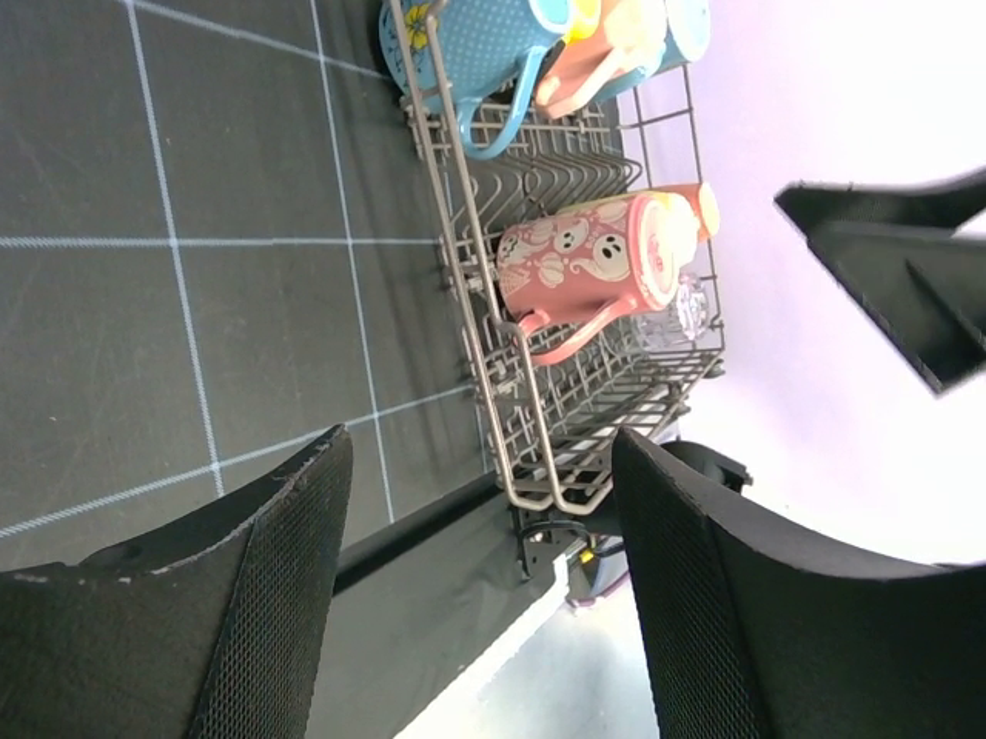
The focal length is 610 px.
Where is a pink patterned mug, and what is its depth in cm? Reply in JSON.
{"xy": [590, 265], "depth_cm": 42.5}
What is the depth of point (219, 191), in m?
0.299
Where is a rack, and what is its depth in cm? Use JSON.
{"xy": [587, 404], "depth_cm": 58.6}
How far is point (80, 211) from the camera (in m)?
0.248
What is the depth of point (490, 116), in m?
0.489
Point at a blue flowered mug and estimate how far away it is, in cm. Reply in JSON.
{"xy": [498, 42], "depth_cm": 35.0}
